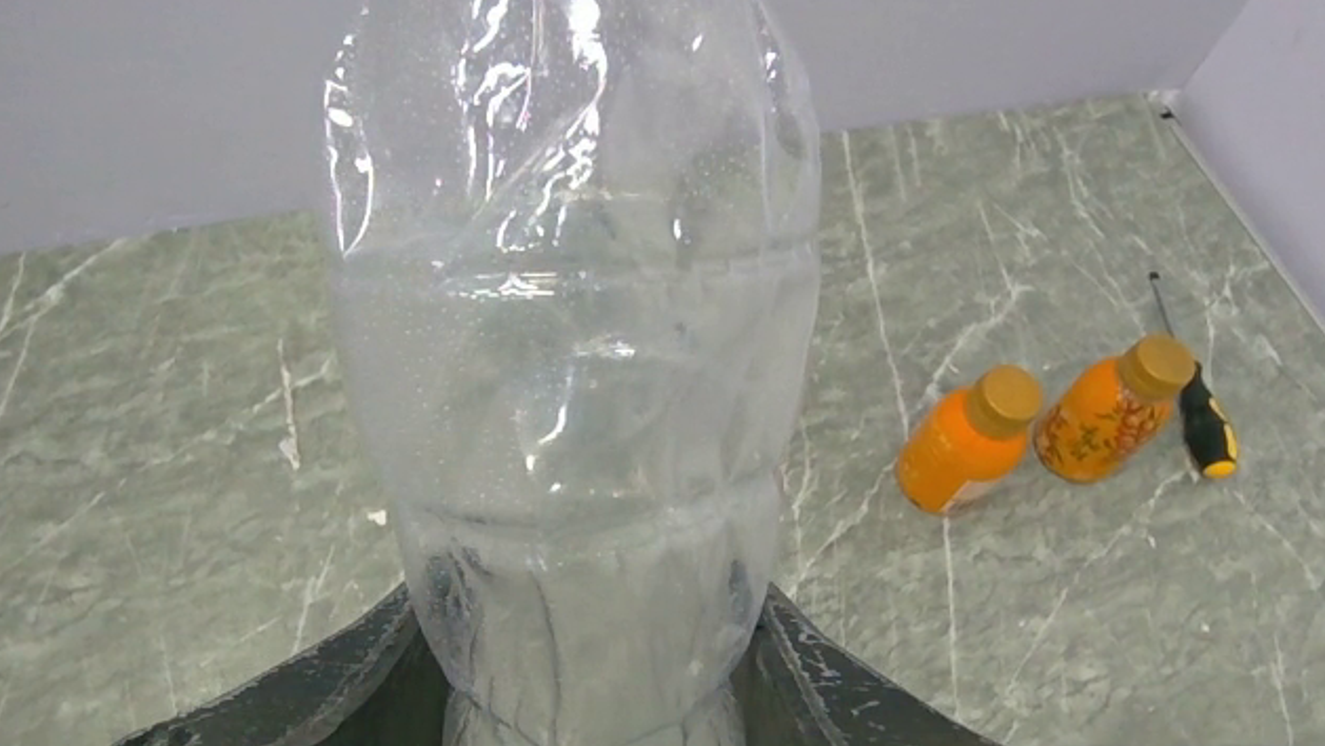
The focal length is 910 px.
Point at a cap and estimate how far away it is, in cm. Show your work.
Pixel: (1003, 407)
Opposite edges: (976, 429), (1030, 375)
Size in pixels = sqrt((1030 - 976)**2 + (429 - 375)**2) = 76 px
Real size ~ 4.6 cm
Distance = focal length * real size / size in pixels = 910 * 4.6 / 76 = 55.1 cm
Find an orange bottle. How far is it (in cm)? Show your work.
Pixel: (965, 445)
Opposite edges: (940, 401), (1002, 475)
Size in pixels = sqrt((1002 - 940)**2 + (475 - 401)**2) = 97 px
Real size ~ 6.1 cm
Distance = focal length * real size / size in pixels = 910 * 6.1 / 97 = 57.2 cm
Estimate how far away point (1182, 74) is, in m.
0.878
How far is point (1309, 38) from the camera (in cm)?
77.1
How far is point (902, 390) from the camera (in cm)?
68.4
